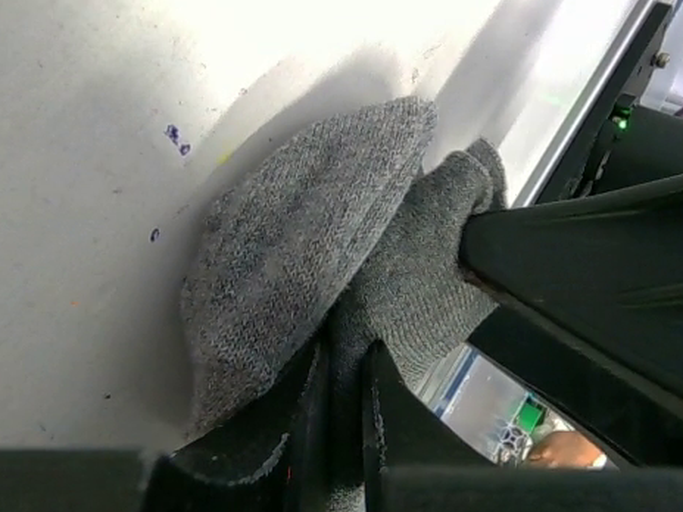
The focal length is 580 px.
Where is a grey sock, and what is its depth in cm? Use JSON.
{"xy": [292, 233], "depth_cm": 10.8}
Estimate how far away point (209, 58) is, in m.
0.088
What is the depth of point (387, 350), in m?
0.131
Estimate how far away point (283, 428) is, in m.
0.086
